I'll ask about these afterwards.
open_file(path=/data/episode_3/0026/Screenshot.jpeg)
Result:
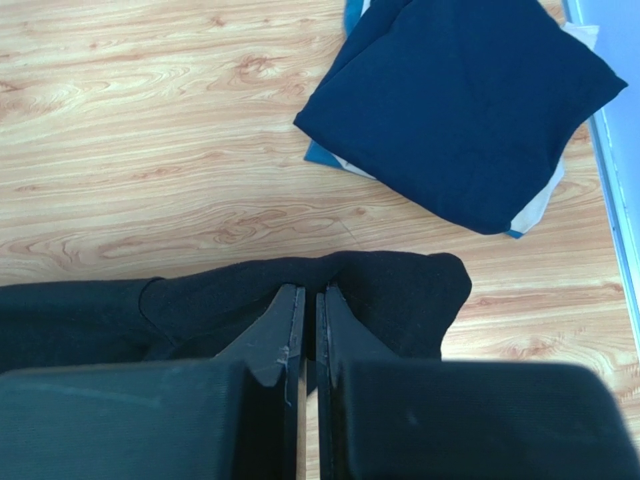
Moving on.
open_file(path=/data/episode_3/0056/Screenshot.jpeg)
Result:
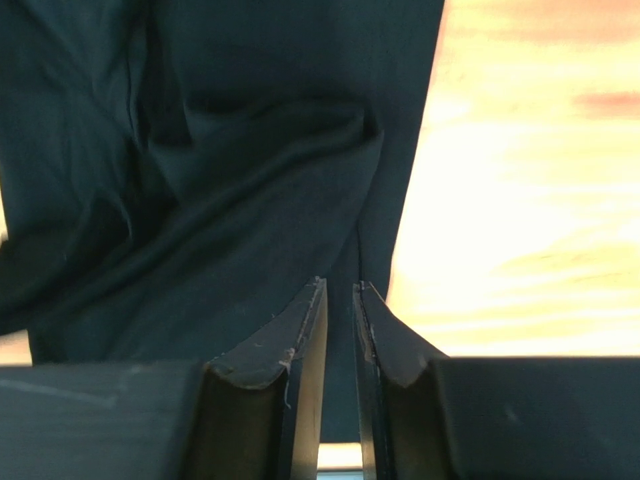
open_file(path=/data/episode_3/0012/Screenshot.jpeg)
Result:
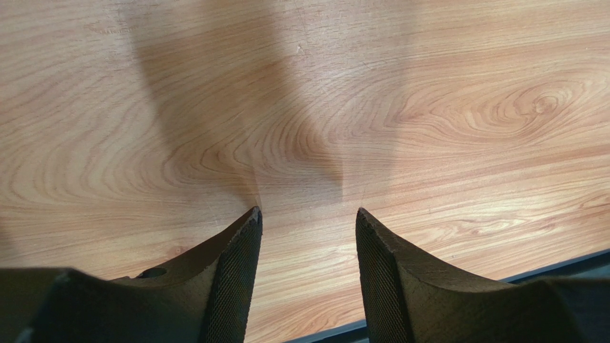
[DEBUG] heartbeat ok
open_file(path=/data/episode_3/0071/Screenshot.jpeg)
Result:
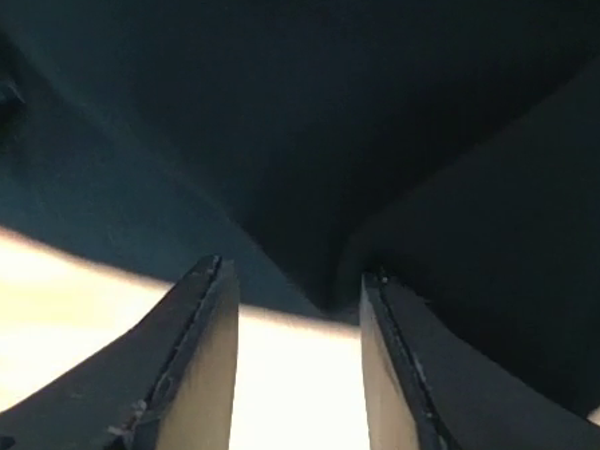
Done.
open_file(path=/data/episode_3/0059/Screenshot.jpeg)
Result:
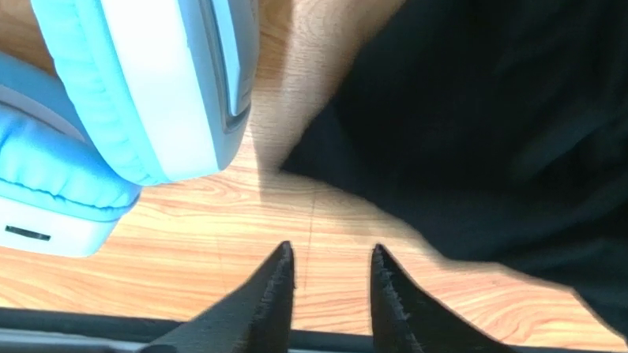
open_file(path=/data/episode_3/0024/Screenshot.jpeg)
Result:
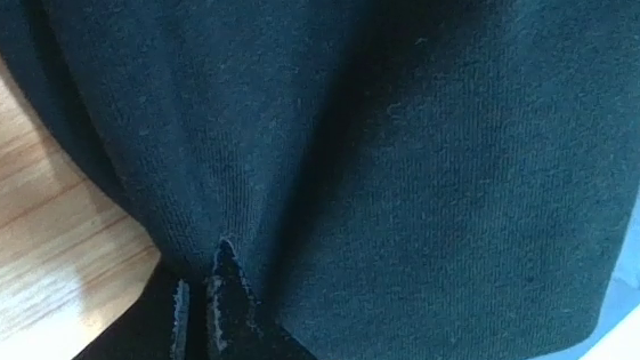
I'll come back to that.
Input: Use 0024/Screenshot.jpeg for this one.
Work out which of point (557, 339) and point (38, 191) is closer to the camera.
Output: Point (38, 191)
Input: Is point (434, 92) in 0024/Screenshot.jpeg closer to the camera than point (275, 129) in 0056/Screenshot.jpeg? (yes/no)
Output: Yes
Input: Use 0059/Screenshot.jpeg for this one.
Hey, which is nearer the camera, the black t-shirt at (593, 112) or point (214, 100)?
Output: Point (214, 100)
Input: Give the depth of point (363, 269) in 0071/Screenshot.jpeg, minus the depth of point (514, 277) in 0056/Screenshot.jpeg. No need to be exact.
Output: -132 mm
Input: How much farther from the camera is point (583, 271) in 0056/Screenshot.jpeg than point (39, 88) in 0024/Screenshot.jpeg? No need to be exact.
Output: 156 mm
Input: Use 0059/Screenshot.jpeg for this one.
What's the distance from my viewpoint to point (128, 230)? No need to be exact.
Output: 275 mm
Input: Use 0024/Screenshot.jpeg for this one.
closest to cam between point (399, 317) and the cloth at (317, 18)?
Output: The cloth at (317, 18)
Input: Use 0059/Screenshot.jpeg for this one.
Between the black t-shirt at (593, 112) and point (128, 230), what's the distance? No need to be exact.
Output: 236 mm
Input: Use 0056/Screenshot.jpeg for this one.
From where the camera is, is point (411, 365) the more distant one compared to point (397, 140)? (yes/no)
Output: No
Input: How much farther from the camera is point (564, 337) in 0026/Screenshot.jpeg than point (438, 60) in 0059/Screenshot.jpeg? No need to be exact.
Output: 216 mm
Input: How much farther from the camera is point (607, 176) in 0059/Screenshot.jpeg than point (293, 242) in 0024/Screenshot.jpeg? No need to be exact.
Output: 78 mm
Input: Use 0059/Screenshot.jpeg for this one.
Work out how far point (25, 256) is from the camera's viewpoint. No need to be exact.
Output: 285 mm
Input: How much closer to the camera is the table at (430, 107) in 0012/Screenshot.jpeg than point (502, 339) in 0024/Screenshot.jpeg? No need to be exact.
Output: 57 mm
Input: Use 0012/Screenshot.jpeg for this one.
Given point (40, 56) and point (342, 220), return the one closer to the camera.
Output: Point (40, 56)
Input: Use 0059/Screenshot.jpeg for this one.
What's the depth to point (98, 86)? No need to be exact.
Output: 155 mm
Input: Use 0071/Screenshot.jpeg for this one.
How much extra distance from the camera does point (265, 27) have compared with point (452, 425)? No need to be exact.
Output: 74 mm
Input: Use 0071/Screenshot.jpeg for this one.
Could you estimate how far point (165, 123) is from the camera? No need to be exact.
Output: 157 mm
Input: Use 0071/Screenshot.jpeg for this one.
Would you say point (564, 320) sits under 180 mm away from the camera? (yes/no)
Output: Yes
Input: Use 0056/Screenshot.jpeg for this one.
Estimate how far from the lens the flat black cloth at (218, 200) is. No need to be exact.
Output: 269 mm
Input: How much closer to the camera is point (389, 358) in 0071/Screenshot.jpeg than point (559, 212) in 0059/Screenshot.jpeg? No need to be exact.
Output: 144 mm
